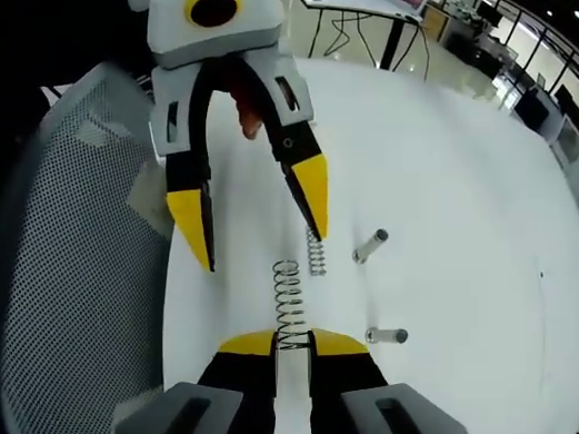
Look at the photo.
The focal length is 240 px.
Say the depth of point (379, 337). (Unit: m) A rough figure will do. 0.17 metres or so.
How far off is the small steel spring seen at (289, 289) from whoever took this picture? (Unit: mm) The small steel spring seen at (289, 289) sits about 215 millimetres away.
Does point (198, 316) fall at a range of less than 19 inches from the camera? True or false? True
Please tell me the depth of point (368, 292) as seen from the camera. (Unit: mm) Around 218 millimetres.
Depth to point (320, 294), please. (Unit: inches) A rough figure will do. Roughly 8 inches.
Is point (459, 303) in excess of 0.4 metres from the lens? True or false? False
